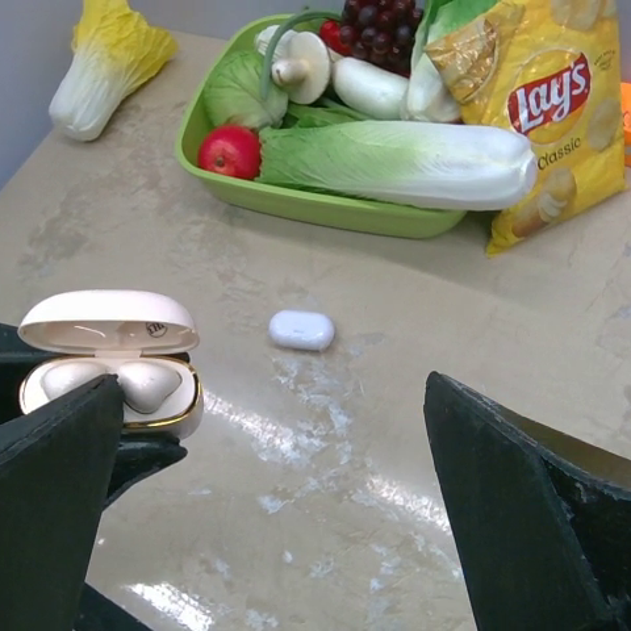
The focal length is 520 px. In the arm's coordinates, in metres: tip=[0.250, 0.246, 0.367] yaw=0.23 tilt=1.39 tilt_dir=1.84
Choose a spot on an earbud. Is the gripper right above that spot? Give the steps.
Earbud: pixel (149, 384)
Spot straight below the gripper: (351, 538)
Offset right in the picture: about -0.036 m
Offset up in the picture: about 0.000 m
Picture right, in the arm's axes = (cos(yaw), sin(yaw)) = (cos(0.23), sin(0.23)) = (0.974, 0.228)
Picture up, in the arm's axes = (-sin(yaw), cos(yaw)) = (-0.228, 0.974)
Move = offset right * picture right + offset up * picture up = -0.036 * (0.974, 0.228) + 0.000 * (-0.228, 0.974) = (-0.035, -0.008) m
New position = tip + move = (0.250, 0.246) + (-0.035, -0.008) = (0.215, 0.238) m
Distance to move = sqrt((-0.035)^2 + (-0.008)^2) = 0.036 m
Lined up (within 0.02 m)? 0.036 >= 0.02, so no
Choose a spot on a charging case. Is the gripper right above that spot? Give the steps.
Charging case: pixel (111, 329)
Spot straight below the gripper: (351, 538)
Offset right in the picture: about -0.046 m
Offset up in the picture: about 0.015 m
Picture right, in the arm's axes = (cos(yaw), sin(yaw)) = (cos(0.23), sin(0.23)) = (0.974, 0.228)
Picture up, in the arm's axes = (-sin(yaw), cos(yaw)) = (-0.228, 0.974)
Move = offset right * picture right + offset up * picture up = -0.046 * (0.974, 0.228) + 0.015 * (-0.228, 0.974) = (-0.048, 0.004) m
New position = tip + move = (0.250, 0.246) + (-0.048, 0.004) = (0.202, 0.250) m
Distance to move = sqrt((-0.048)^2 + 0.004^2) = 0.048 m
Lined up (within 0.02 m)? 0.048 >= 0.02, so no
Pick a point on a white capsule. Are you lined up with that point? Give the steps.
White capsule: pixel (295, 329)
Spot straight below the gripper: (351, 538)
Offset right in the picture: about -0.042 m
Offset up in the picture: about 0.194 m
Picture right, in the arm's axes = (cos(yaw), sin(yaw)) = (cos(0.23), sin(0.23)) = (0.974, 0.228)
Picture up, in the arm's axes = (-sin(yaw), cos(yaw)) = (-0.228, 0.974)
Move = offset right * picture right + offset up * picture up = -0.042 * (0.974, 0.228) + 0.194 * (-0.228, 0.974) = (-0.085, 0.179) m
New position = tip + move = (0.250, 0.246) + (-0.085, 0.179) = (0.165, 0.425) m
Distance to move = sqrt((-0.085)^2 + 0.179^2) = 0.198 m
Lined up (within 0.02 m)? 0.198 >= 0.02, so no
